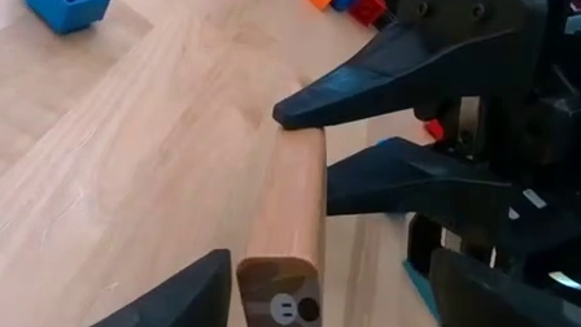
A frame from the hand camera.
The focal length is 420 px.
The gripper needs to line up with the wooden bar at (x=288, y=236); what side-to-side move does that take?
left: 0.4 in
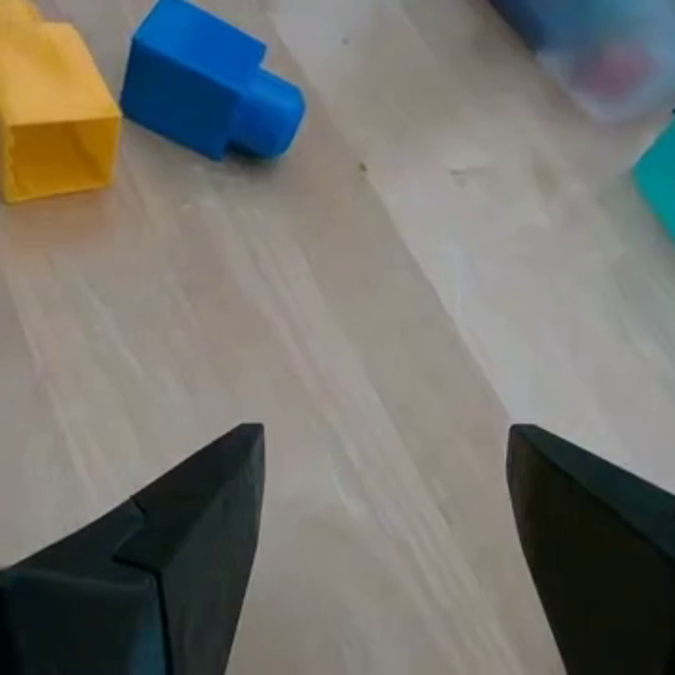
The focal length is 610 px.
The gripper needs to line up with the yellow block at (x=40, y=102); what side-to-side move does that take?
left: 3.4 in
